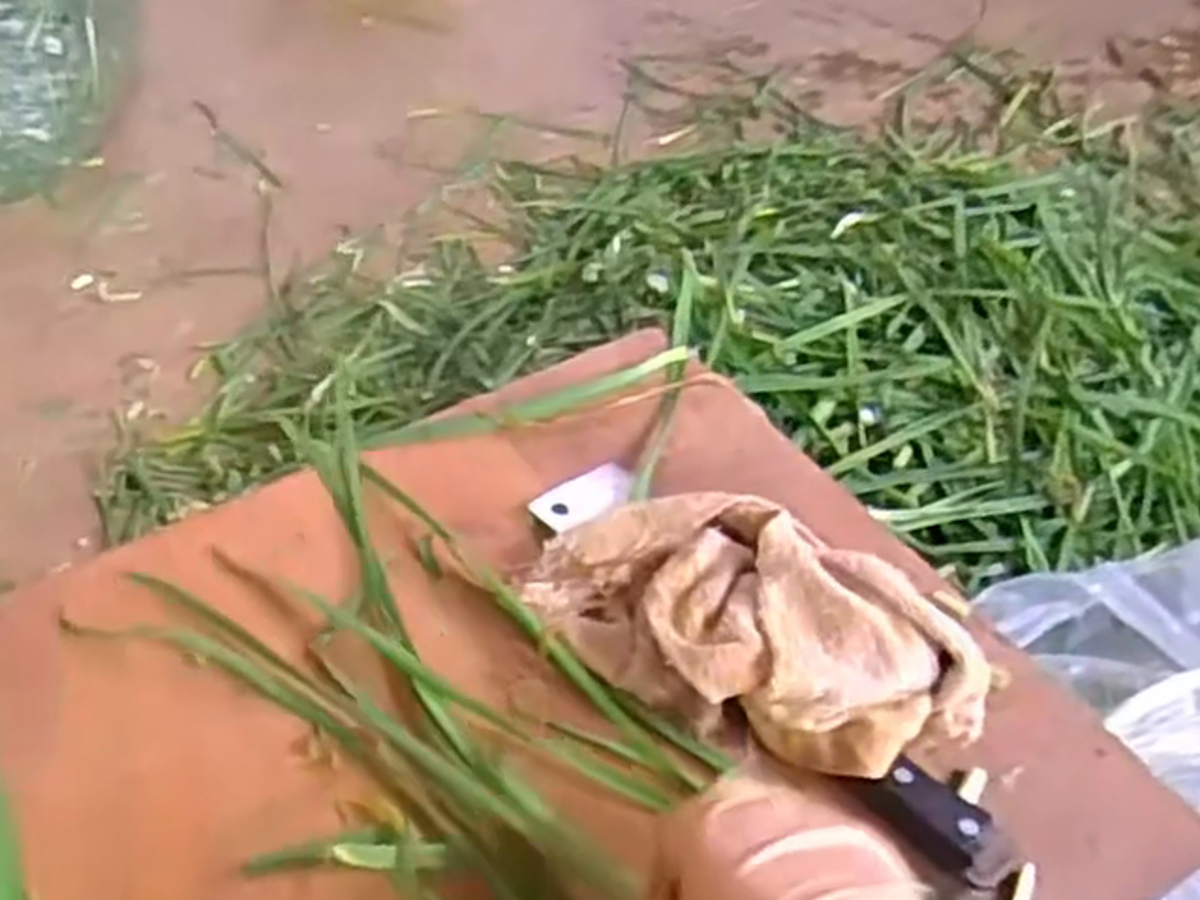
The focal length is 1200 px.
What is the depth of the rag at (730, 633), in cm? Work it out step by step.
Opposite edges: (571, 528), (973, 742)
Actual size ≈ 20.8 cm
Size in pixels = √((973 - 571)² + (742 - 528)²) = 455 px
Distance = focal length · actual size / size in pixels = 1200 · 20.8 / 455 = 54.9 cm
